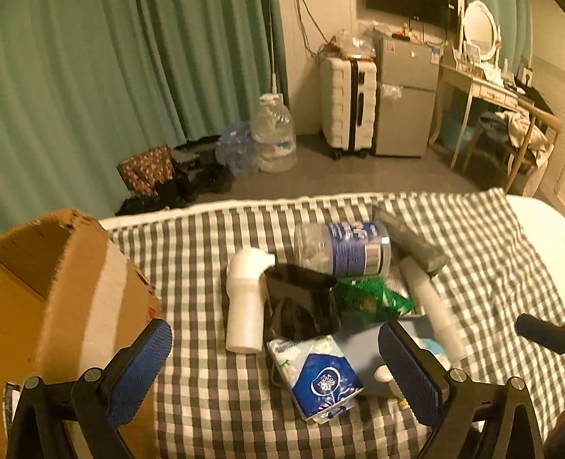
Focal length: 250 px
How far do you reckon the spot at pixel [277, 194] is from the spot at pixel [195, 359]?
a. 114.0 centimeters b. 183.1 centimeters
a
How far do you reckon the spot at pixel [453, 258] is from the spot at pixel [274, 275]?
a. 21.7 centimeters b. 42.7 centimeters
a
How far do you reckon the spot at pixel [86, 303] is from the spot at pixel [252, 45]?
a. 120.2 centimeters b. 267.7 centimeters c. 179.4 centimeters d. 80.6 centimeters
c
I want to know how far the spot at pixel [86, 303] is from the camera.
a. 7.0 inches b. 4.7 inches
b
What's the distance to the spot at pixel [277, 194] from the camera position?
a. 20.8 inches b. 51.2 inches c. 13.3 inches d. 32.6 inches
b
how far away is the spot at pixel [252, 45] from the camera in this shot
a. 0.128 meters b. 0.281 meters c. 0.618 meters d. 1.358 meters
d
